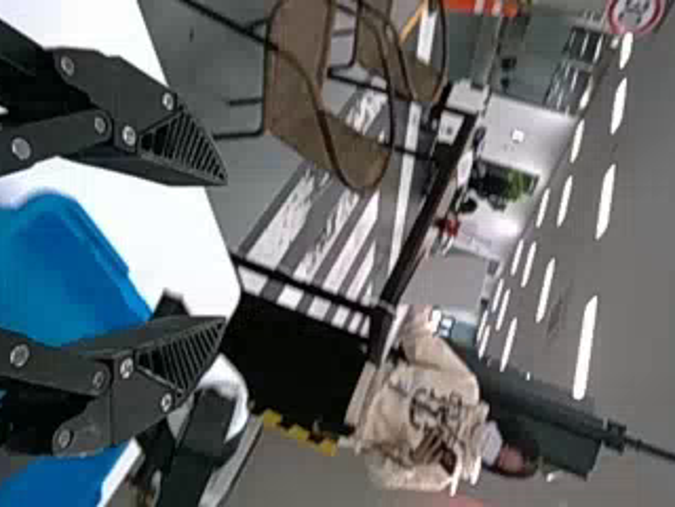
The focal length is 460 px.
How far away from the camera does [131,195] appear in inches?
19.80

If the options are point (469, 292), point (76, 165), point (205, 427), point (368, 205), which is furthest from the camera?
point (368, 205)

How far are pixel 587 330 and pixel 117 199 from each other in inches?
211.92

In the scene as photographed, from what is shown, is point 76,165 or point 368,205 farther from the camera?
point 368,205

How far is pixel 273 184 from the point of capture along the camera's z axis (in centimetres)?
260.7

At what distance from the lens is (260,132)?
4.782 feet

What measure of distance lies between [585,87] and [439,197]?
8749 millimetres

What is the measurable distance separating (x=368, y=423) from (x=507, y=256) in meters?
8.262

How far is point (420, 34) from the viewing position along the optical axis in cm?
447.5

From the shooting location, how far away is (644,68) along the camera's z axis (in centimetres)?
627.0

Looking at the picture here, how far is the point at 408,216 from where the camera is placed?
6775mm

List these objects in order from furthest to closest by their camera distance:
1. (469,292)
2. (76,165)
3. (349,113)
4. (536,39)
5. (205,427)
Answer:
1. (536,39)
2. (349,113)
3. (469,292)
4. (76,165)
5. (205,427)

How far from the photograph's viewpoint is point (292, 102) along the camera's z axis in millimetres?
1529

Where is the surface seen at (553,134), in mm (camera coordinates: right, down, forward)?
(4362, -2409, 8848)

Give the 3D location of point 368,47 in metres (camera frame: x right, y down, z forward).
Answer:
(0.125, -0.827, 1.819)

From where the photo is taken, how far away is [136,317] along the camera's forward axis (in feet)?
1.567

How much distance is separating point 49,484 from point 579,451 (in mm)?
1905

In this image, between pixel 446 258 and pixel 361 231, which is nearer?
pixel 446 258

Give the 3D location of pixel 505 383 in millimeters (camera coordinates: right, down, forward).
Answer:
(730, 566, 1931)

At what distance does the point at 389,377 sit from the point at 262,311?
664 millimetres

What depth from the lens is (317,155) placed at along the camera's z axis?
148.9 cm

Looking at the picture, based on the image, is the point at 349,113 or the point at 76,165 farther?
the point at 349,113

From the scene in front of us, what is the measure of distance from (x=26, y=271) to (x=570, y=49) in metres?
10.179
